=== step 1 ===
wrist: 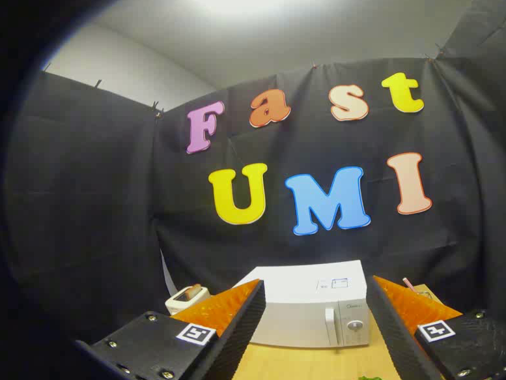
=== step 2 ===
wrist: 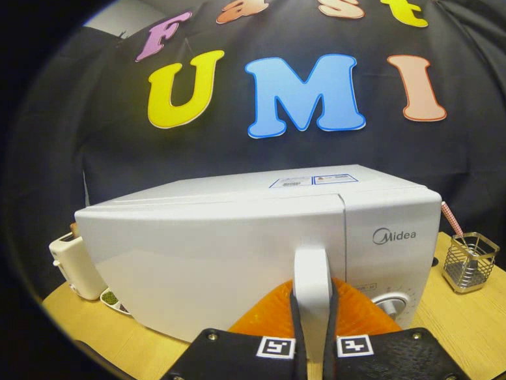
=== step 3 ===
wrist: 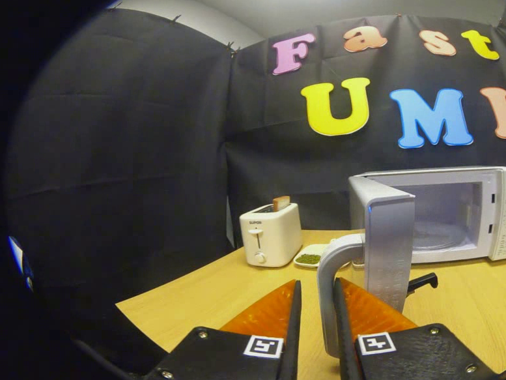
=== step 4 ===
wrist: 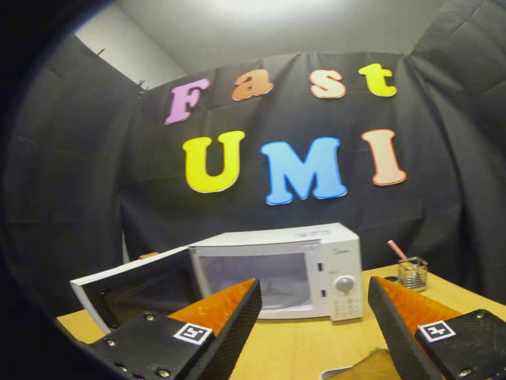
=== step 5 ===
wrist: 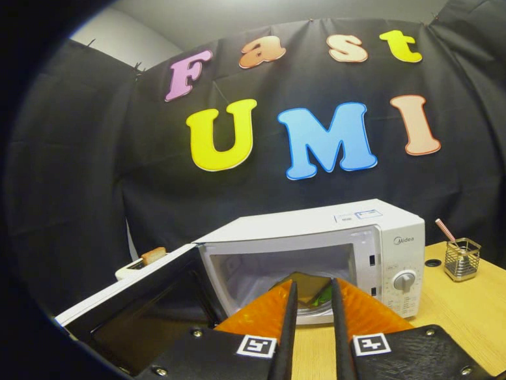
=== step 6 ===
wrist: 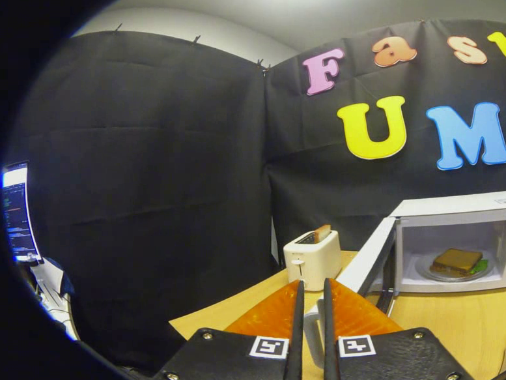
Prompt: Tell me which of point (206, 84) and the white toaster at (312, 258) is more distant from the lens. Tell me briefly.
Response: Point (206, 84), by depth.

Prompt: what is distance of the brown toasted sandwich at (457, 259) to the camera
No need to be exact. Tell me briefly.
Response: 30 cm, roughly.

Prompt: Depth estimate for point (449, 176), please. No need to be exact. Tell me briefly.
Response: Approximately 55 cm.

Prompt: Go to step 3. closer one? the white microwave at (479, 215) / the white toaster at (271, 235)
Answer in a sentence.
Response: The white microwave sits closer.

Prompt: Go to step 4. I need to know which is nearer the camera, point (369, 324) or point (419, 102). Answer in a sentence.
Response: That would be point (369, 324).

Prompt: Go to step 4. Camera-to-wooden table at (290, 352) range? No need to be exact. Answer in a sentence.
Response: The depth is 29 cm.

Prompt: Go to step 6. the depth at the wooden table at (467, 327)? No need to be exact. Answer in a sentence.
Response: It's roughly 15 cm from the lens.

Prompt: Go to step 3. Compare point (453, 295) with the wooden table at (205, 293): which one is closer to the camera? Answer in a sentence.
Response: It's point (453, 295).

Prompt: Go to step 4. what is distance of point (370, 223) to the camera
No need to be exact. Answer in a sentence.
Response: That's 75 cm.

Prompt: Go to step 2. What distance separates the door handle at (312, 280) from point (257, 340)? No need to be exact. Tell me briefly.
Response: Straight line: 5 cm.

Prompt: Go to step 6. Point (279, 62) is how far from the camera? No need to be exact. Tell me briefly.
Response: Around 119 cm.

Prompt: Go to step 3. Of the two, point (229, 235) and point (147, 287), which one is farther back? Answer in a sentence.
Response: Point (229, 235) is more distant.

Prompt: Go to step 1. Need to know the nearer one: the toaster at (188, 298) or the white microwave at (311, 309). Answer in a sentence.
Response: I'd say the white microwave.

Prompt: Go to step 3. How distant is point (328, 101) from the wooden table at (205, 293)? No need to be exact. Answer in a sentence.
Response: They're about 93 cm apart.

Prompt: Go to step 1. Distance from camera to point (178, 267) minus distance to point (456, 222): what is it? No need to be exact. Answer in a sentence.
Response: The gap is 56 cm.

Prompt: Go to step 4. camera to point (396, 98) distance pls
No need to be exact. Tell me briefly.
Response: Depth: 81 cm.

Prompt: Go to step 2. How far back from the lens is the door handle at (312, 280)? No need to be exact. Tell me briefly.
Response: Estimated at 11 cm.

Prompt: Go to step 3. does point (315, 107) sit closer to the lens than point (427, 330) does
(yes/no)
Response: No

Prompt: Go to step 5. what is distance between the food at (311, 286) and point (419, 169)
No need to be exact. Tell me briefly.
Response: Somewhere around 63 cm.

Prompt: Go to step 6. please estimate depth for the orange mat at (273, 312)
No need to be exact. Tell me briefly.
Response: About 10 cm from the camera.

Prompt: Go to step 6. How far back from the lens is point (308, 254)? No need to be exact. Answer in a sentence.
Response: The depth is 54 cm.

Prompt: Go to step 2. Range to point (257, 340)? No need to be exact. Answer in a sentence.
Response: Its depth is about 7 cm.

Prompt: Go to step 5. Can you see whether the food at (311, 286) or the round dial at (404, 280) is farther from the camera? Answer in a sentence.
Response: The food sits farther back.

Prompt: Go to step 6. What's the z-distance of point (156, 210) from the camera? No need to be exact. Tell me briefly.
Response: About 84 cm.

